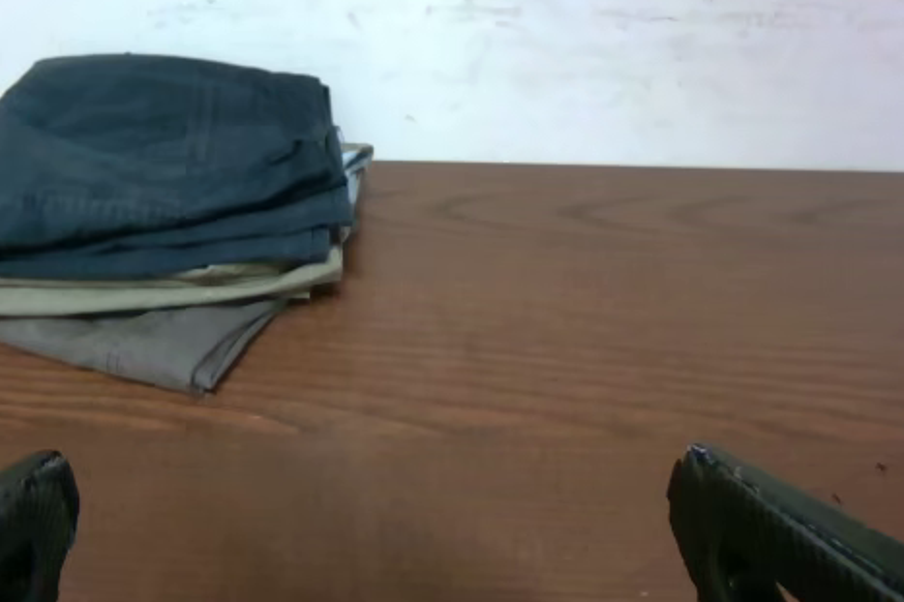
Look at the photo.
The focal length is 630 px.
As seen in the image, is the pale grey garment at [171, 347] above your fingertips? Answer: yes
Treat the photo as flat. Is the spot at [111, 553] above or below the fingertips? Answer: below
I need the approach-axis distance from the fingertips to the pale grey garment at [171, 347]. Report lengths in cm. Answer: roughly 21.2 centimetres
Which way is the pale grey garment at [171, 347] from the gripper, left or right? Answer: left
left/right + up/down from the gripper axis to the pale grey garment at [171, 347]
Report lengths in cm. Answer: left 11.0 centimetres; down 12.0 centimetres
